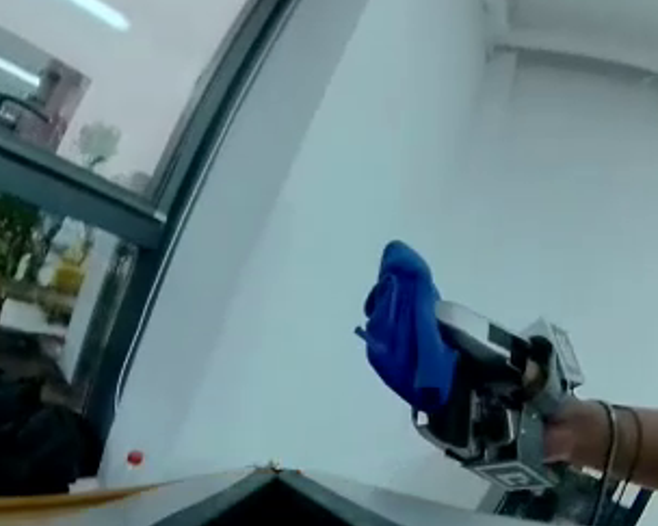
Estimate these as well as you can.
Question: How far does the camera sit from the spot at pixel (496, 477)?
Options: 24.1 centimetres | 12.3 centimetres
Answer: 24.1 centimetres

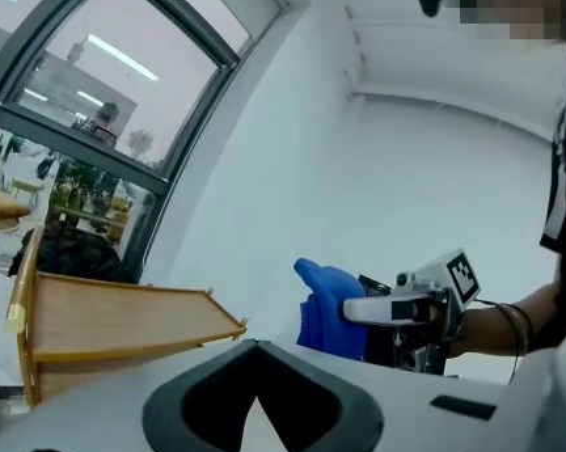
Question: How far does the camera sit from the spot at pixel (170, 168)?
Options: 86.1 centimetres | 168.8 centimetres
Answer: 86.1 centimetres

